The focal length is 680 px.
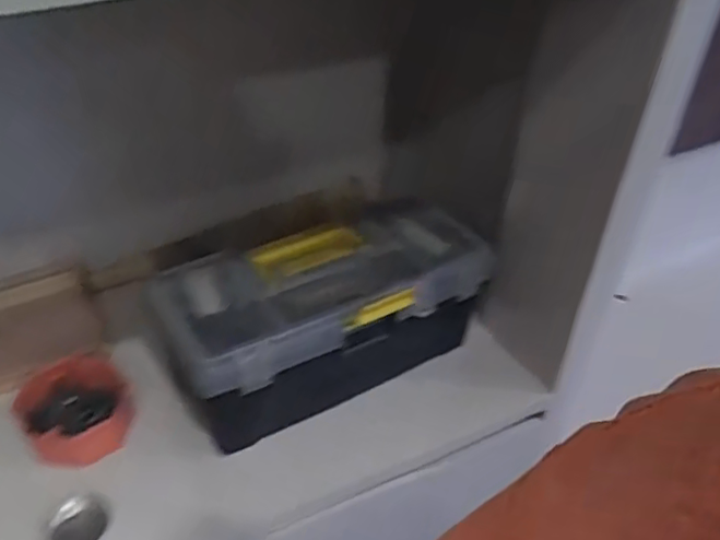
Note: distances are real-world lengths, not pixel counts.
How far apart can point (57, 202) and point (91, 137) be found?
9.3cm

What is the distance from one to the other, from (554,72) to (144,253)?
0.512m

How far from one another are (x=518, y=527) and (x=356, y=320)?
0.368m

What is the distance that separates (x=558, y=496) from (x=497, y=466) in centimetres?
49.8

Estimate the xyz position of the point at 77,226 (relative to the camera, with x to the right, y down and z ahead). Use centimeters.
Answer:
(-34.5, -5.3, 81.3)

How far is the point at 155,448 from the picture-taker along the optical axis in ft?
2.006

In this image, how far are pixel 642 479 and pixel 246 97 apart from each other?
742 mm

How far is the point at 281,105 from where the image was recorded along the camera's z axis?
2.775 ft

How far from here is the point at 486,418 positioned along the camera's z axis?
66.4cm

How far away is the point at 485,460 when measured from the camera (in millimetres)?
663

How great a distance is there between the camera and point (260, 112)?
2.790ft

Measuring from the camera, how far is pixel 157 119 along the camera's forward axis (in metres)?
0.763

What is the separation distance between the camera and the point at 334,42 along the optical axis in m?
0.750

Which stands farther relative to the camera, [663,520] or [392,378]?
[392,378]

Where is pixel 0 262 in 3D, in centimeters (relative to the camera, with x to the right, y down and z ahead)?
(-42.4, -0.9, 77.7)

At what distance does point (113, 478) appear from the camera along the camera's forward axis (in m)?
0.585

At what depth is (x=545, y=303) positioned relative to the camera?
731mm

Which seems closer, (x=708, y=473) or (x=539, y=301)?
(x=708, y=473)

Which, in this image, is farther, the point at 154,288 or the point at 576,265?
the point at 576,265

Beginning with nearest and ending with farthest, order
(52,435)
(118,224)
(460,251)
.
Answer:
1. (52,435)
2. (460,251)
3. (118,224)

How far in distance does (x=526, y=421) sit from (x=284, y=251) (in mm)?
297

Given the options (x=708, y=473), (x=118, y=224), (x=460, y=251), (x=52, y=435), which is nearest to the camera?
(x=708, y=473)

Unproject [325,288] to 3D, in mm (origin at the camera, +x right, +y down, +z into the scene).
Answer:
(-32, 17, 615)
